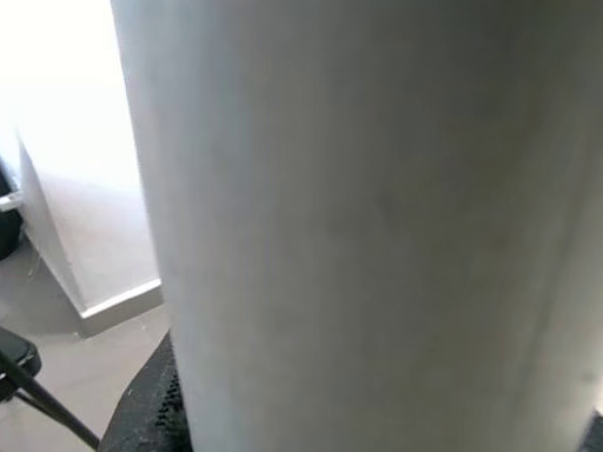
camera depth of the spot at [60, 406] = 0.797 m
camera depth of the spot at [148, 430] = 0.066 m
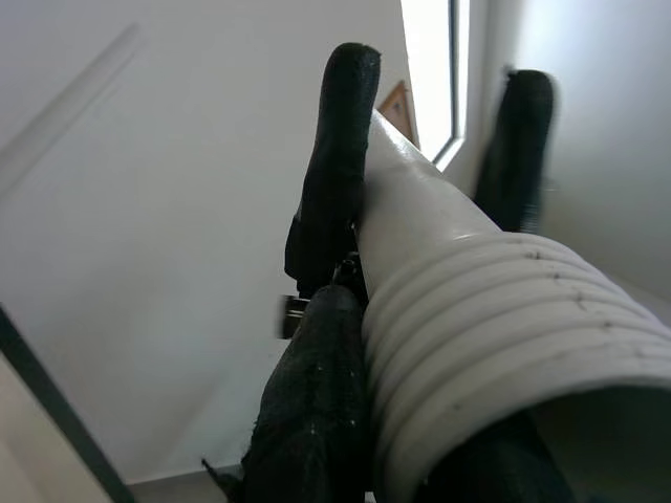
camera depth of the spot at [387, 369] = 0.063 m
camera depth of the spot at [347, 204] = 0.108 m
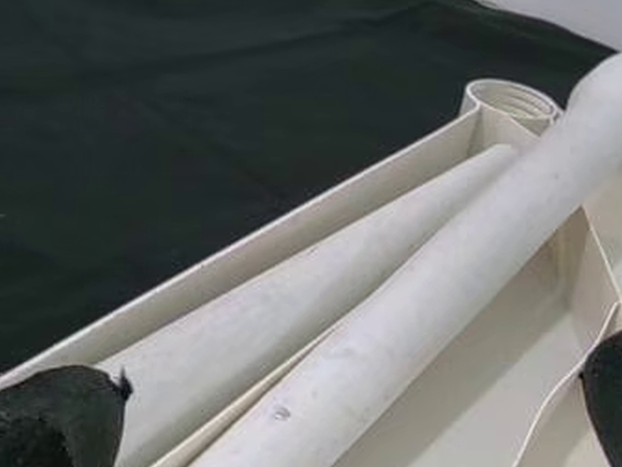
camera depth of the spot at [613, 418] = 0.093 m
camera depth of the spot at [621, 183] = 0.402 m
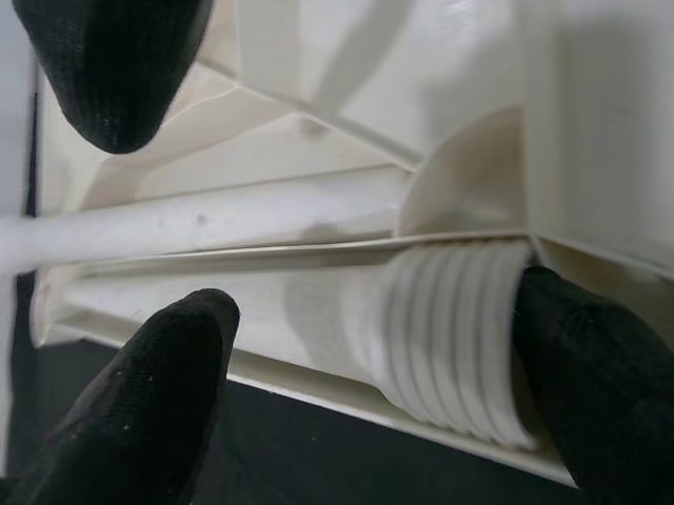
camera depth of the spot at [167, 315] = 0.083 m
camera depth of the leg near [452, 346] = 0.087 m
